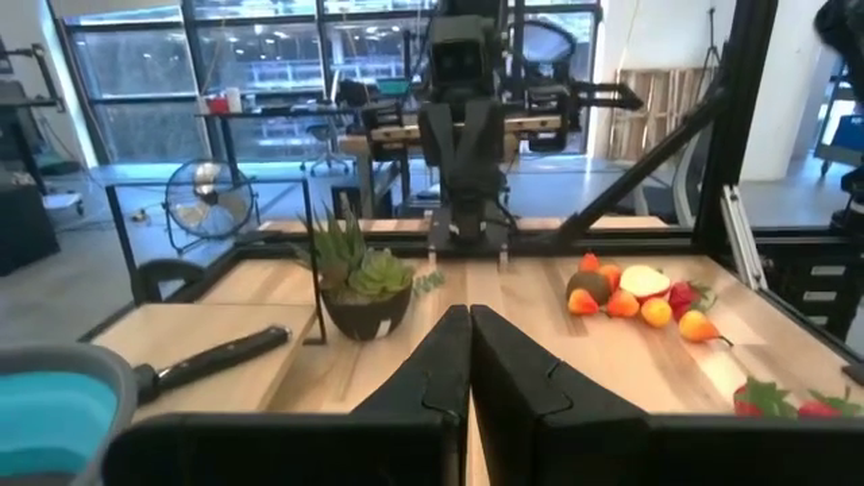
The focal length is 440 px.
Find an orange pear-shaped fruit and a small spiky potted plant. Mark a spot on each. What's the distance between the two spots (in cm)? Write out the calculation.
Orange pear-shaped fruit: pixel (583, 305), depth: about 50.7 cm
Small spiky potted plant: pixel (367, 278), depth: about 47.0 cm
Offset across the image: about 24.7 cm
Depth offset = 50.7 - 47.0 = 3.7 cm
Total distance = sqrt(offset across the image^2 + depth offset^2) = sqrt(24.7^2 + 3.7^2) = 25.0 cm
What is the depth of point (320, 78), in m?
3.81
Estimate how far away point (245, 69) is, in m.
3.82
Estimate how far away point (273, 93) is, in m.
3.76
